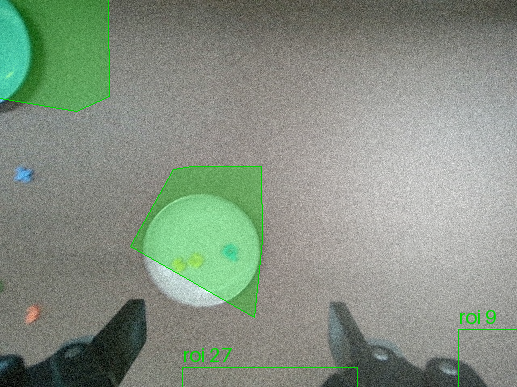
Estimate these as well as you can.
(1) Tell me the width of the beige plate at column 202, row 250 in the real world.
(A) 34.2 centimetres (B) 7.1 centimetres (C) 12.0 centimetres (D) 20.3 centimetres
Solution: (D) 20.3 centimetres
